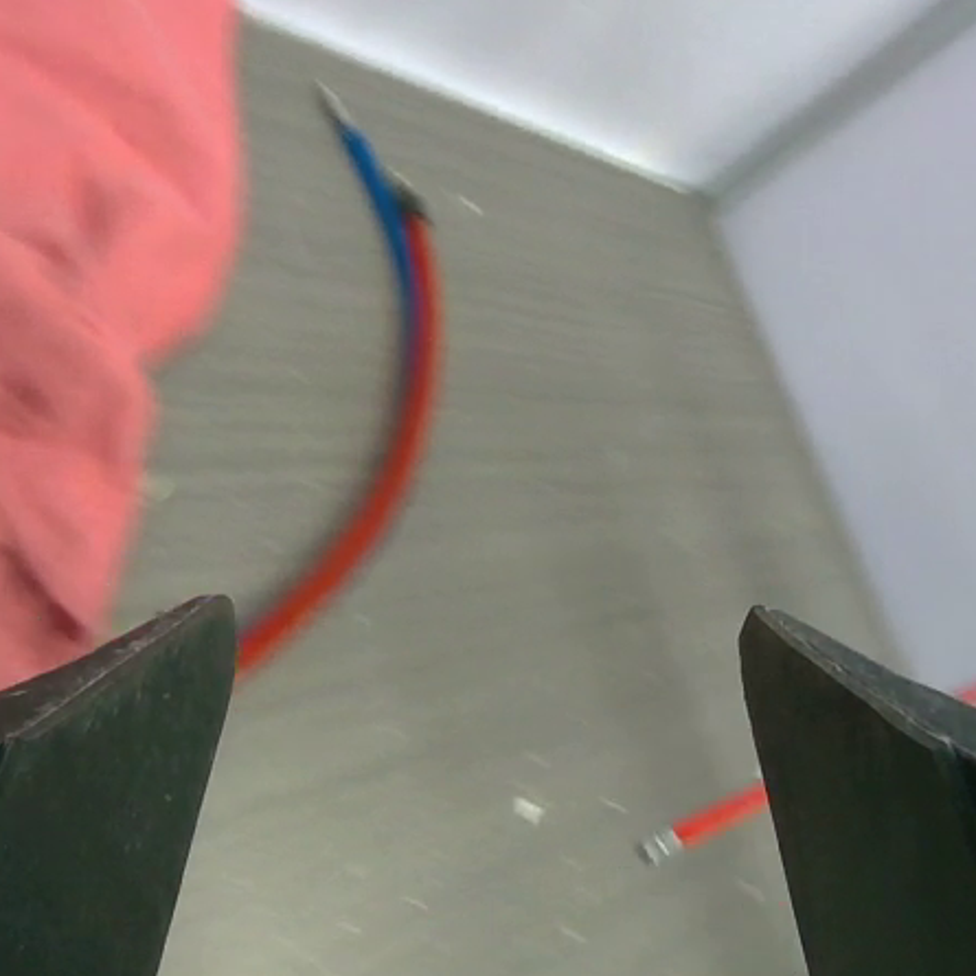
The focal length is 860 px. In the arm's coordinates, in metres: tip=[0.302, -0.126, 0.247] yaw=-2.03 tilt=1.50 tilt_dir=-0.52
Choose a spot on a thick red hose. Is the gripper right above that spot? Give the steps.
Thick red hose: at (358, 538)
Spot straight below the gripper: (59, 850)
Gap right in the picture ≈ 0.096 m
Gap up in the picture ≈ 0.162 m
Picture right, in the arm's axes = (cos(yaw), sin(yaw)) = (cos(-2.03), sin(-2.03)) = (-0.443, -0.896)
Picture up, in the arm's axes = (-sin(yaw), cos(yaw)) = (0.896, -0.443)
Move = gap right × picture right + gap up × picture up = 0.096 × (-0.443, -0.896) + 0.162 × (0.896, -0.443) = (0.103, -0.158) m
New position = tip + move = (0.302, -0.126) + (0.103, -0.158) = (0.405, -0.284) m
Length of the move = √(0.103² + (-0.158)²) = 0.189 m
Lined up (within 0.02 m)? 0.189 ≥ 0.02, so no
